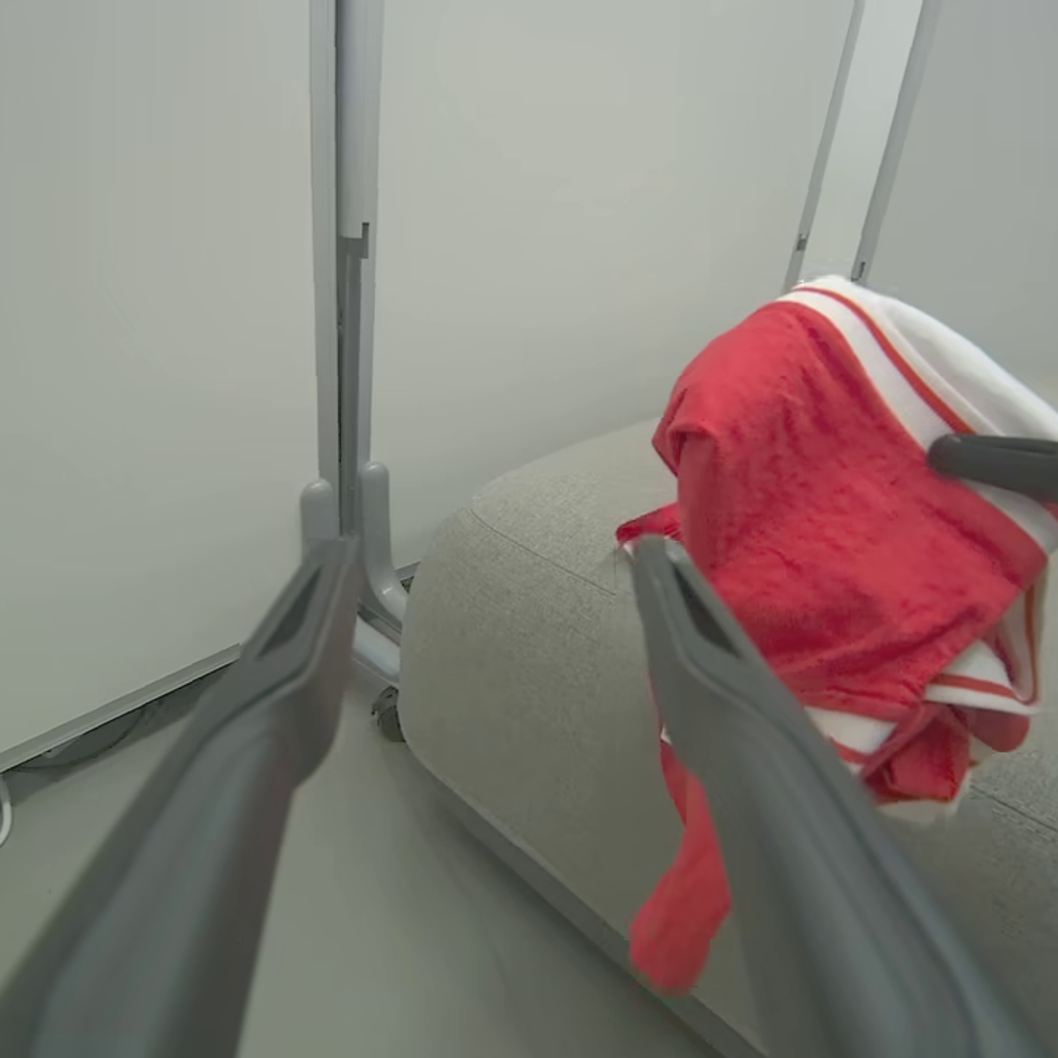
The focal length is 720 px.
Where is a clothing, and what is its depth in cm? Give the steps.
Location: (870, 560)
Endpoints: (715, 341), (1036, 664)
Size in pixels = sqrt((1036 - 715)**2 + (664 - 341)**2) = 455 px
Real size ~ 12.8 cm
Depth = focal length * real size / size in pixels = 720 * 12.8 / 455 = 20.3 cm
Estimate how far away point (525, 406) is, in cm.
101.5
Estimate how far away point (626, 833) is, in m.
0.453
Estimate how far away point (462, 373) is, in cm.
89.8
